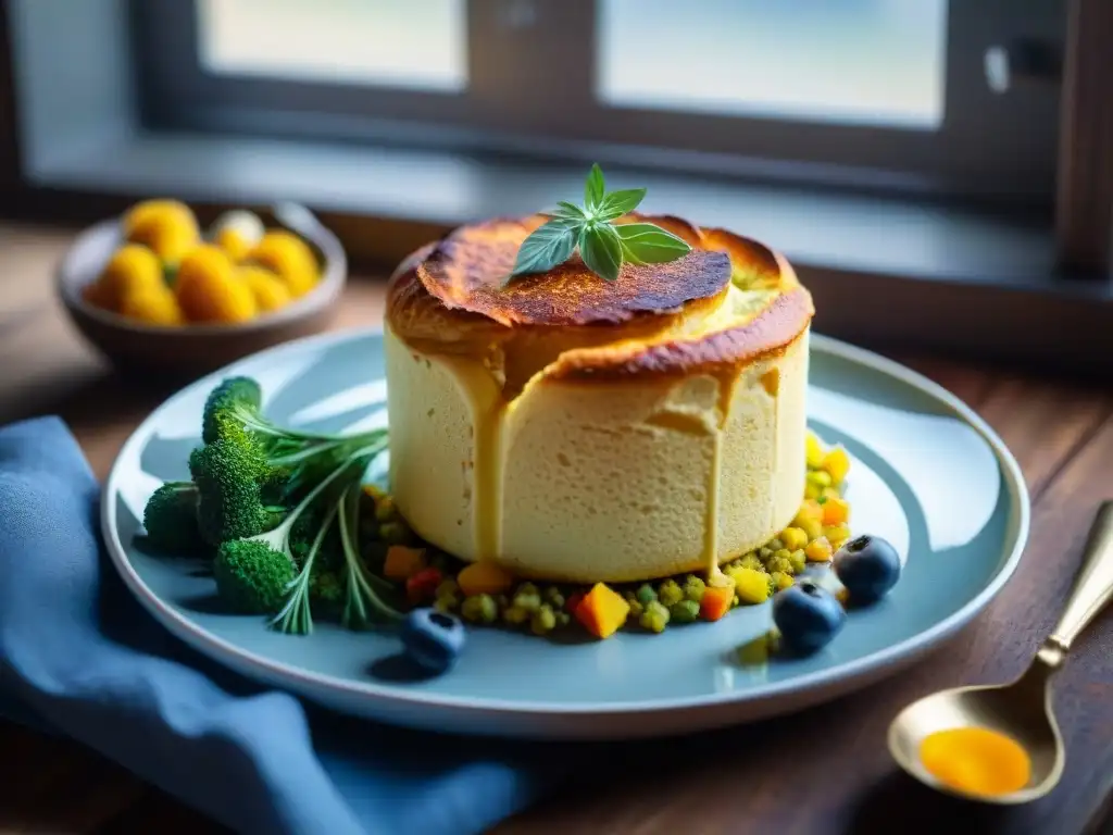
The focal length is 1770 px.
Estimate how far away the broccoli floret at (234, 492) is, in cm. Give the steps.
Edges: (219, 438), (219, 545)
Physical span ≈ 3.0 cm
Span in the image = 545 − 438 = 107 px
Distance from the camera = focal length × physical span ÷ span in the image = 1770 × 3.0 ÷ 107 = 49.6 cm
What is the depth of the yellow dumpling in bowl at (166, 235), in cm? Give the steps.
Edges: (123, 231), (199, 231)
Physical span ≈ 2.9 cm
Span in the image = 199 − 123 = 76 px
Distance from the camera = focal length × physical span ÷ span in the image = 1770 × 2.9 ÷ 76 = 67.5 cm
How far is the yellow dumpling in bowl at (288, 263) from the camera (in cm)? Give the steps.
Edges: (261, 237), (317, 283)
Physical span ≈ 2.8 cm
Span in the image = √((317 − 261)² + (283 − 237)²) = 72 px
Distance from the camera = focal length × physical span ÷ span in the image = 1770 × 2.8 ÷ 72 = 68.8 cm
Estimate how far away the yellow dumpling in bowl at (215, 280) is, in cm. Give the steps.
Edges: (174, 294), (252, 294)
Physical span ≈ 2.8 cm
Span in the image = 252 − 174 = 78 px
Distance from the camera = focal length × physical span ÷ span in the image = 1770 × 2.8 ÷ 78 = 63.5 cm
